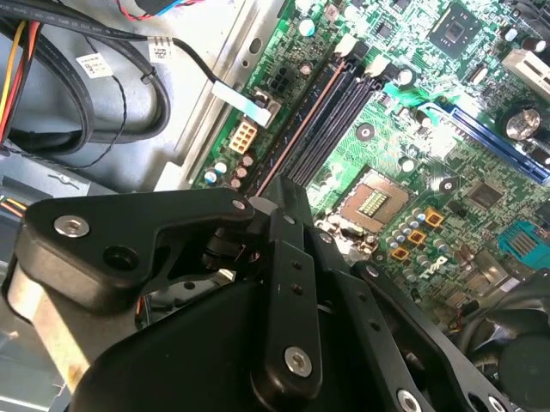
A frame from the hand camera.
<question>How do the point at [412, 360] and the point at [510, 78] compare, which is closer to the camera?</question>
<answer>The point at [412, 360].</answer>
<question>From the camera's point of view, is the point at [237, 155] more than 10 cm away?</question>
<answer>Yes.</answer>
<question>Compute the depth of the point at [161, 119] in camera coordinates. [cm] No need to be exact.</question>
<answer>22 cm.</answer>
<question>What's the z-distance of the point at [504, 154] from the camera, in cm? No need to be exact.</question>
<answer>22 cm.</answer>
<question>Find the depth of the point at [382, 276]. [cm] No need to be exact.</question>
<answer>12 cm.</answer>
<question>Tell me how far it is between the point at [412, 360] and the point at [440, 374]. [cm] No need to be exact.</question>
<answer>1 cm.</answer>
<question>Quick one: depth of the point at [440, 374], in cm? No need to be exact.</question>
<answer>9 cm.</answer>
